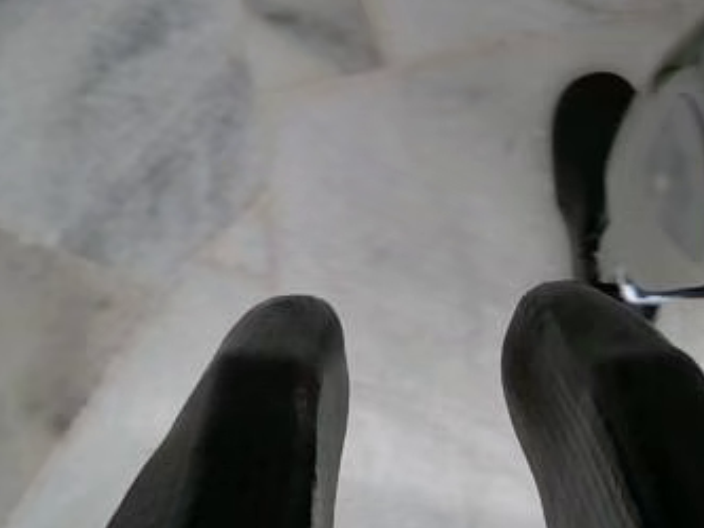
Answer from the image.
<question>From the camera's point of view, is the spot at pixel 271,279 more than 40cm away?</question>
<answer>Yes</answer>
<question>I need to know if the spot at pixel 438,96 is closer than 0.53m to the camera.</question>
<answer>No</answer>
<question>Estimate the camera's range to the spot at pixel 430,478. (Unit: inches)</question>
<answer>~27.1in</answer>
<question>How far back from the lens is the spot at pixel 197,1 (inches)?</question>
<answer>~26.8in</answer>
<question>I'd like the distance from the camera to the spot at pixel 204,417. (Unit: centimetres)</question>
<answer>~7.1cm</answer>
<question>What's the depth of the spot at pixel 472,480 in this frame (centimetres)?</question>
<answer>~68.3cm</answer>
